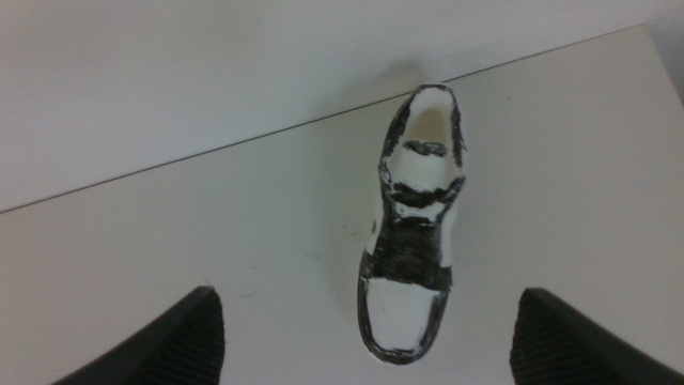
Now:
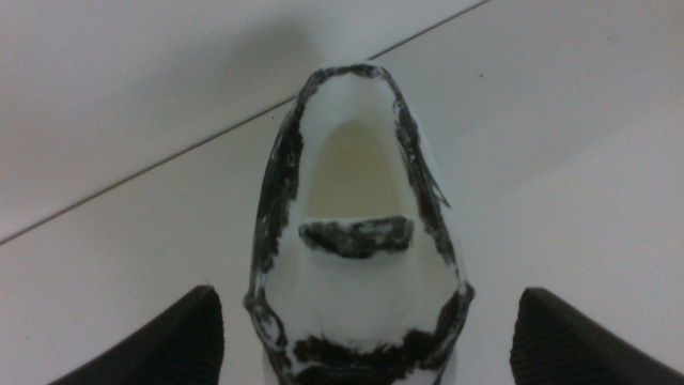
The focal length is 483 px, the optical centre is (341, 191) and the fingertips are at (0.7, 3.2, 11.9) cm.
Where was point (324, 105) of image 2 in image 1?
[422, 99]
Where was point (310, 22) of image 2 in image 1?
[423, 60]
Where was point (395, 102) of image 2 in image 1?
[452, 102]
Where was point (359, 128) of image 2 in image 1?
[435, 111]
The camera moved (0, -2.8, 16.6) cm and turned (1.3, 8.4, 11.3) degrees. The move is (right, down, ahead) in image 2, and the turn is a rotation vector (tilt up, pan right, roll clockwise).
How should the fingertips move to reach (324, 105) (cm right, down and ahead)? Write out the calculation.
Same point in image 1: (422, 99)
Lens distortion: small
Without the rotation = (422, 99) rotated by (-1.3, -8.4, -11.3) degrees = (333, 104)
Shift in x = 333 − 324 = 9 px, too small to triangulate
Depth by eye ≈ 12.5 cm
Right of the camera = (x − centre x) × depth / focal length = (324 − 341) × 12.5 / 483 = -0.4 cm
Down from the camera = (y − centre y) × depth / focal length = (105 − 191) × 12.5 / 483 = -2.2 cm
Offset = (right, down, depth) − fingertips = (-0.4, -2.2, 12.5) − (0.7, 3.2, 11.9) = (-1.1, -5.4, 0.6) cm
Between the fingers? no
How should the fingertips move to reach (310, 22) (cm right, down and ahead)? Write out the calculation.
Same point in image 1: (423, 60)
Lens distortion: small
Without the rotation = (423, 60) rotated by (-1.3, -8.4, -11.3) degrees = (326, 67)
Shift in y = 67 − 22 = 45 px
Pixels from centre = 67 − 191 = -124 px
Depth = (focal length × move down − pixels from centre × move ahead) / shift = (483 × (-2.8) − (-124) × 16.6) / 45 = (-1352.4 − (-2058.4)) / 45 = 706 / 45 = 15.7 cm
Right of the camera = (x − centre x) × depth / focal length = (310 − 341) × 15.7 / 483 = -1.0 cm
Down from the camera = (y − centre y) × depth / focal length = (22 − 191) × 15.7 / 483 = -5.5 cm
Offset = (right, down, depth) − fingertips = (-1.0, -5.5, 15.7) − (0.7, 3.2, 11.9) = (-1.7, -8.7, 3.8) cm
Between the fingers? no
